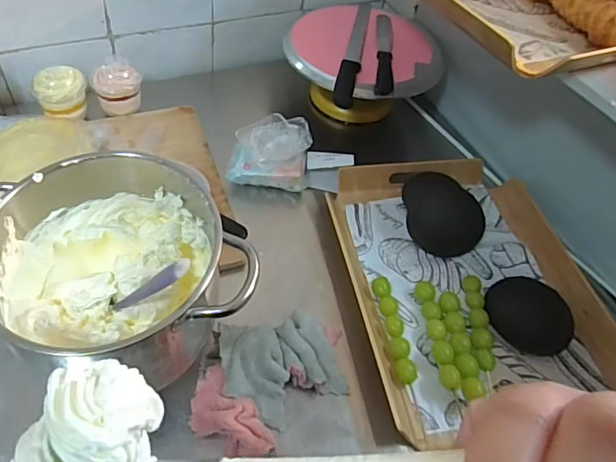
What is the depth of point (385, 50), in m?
0.87
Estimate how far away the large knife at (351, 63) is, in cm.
87.3
